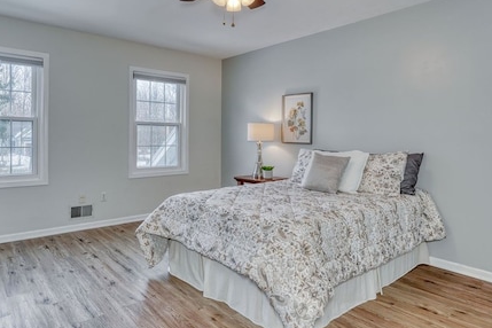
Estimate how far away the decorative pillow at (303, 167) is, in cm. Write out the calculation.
Opposite edges: (307, 148), (295, 184)
Actual size ≈ 41.5 cm
Apparent size = √((307 − 295)² + (184 − 148)²) = 38 px
Focal length ≈ 340 px
Depth = focal length × actual size / apparent size = 340 × 41.5 / 38 = 371.3 cm
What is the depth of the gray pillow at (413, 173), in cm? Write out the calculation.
Opposite edges: (416, 152), (407, 194)
Actual size ≈ 39.5 cm
Apparent size = √((416 − 407)² + (194 − 152)²) = 43 px
Depth = focal length × actual size / apparent size = 340 × 39.5 / 43 = 312.3 cm
